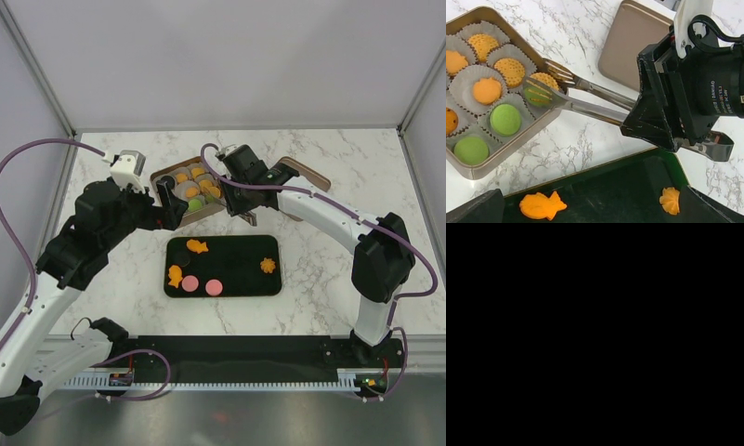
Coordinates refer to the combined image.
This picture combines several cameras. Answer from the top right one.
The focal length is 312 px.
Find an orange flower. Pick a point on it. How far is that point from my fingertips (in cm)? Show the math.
Where the fingertips would meet: at (589, 195), depth ≈ 14.9 cm
Orange flower: at (671, 200), depth ≈ 48.4 cm
Ahead = object depth - fingertip depth = 48.4 - 14.9 = 33.5 cm
Right of the fingertips ≈ 12.4 cm
Down from the fingertips ≈ 5.0 cm
Total distance = sqrt(ahead^2 + right^2 + down^2) = sqrt(33.5^2 + 12.4^2 + 5.0^2) = 36.1 cm
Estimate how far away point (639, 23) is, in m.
0.597
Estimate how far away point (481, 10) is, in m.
0.447
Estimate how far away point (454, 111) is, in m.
0.427
